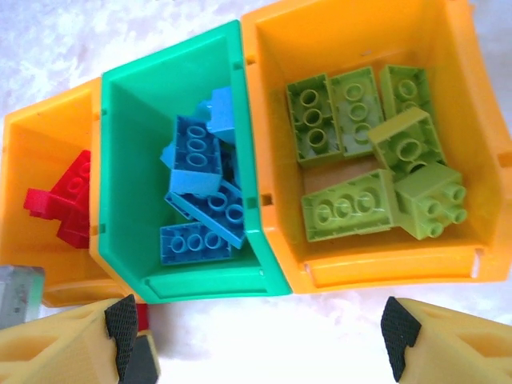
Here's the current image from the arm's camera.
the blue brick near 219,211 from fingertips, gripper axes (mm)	left 27, down 38, forward 133
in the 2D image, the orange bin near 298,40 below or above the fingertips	above
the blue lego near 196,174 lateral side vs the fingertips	left
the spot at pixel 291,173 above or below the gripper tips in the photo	above
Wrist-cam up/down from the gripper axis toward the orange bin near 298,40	up
